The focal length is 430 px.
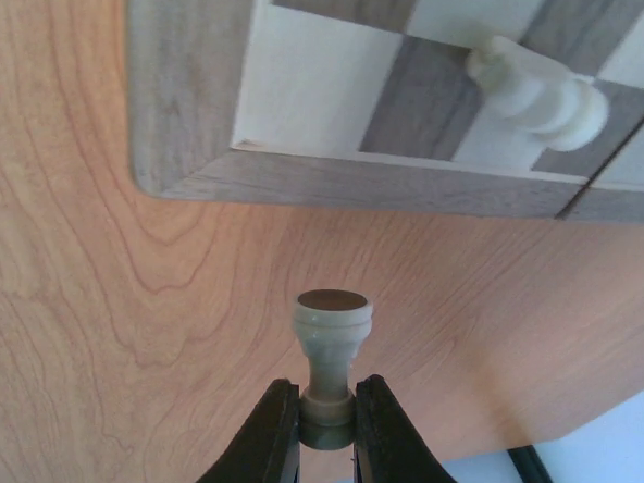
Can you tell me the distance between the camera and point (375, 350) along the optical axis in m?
0.260

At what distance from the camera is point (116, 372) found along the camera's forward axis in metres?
0.207

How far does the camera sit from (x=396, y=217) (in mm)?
173

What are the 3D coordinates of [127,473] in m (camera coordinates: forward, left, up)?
(0.308, 0.143, -0.171)

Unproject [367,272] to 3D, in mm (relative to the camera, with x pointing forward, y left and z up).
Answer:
(197, -21, -14)

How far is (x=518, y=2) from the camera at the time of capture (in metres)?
0.093

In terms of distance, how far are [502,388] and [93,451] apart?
326mm

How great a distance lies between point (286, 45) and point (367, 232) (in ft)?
0.324

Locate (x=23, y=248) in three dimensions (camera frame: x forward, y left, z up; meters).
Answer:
(0.139, 0.099, -0.002)

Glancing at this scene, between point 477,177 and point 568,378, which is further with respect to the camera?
point 568,378

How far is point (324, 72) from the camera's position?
9.4 cm

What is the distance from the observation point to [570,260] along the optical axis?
0.236 metres

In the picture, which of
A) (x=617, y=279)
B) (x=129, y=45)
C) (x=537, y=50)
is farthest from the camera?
(x=617, y=279)

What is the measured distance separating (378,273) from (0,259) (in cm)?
14.6

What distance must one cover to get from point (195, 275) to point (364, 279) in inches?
3.03

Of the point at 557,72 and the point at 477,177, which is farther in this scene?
the point at 477,177

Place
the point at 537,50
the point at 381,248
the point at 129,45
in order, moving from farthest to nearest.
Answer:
the point at 381,248, the point at 537,50, the point at 129,45

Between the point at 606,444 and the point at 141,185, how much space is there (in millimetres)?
677

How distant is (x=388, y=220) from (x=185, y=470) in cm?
28.1

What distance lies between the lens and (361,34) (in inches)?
3.54

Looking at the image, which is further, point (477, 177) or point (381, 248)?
point (381, 248)

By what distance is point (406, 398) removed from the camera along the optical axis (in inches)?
13.15

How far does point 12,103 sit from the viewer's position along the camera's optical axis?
10.6 centimetres
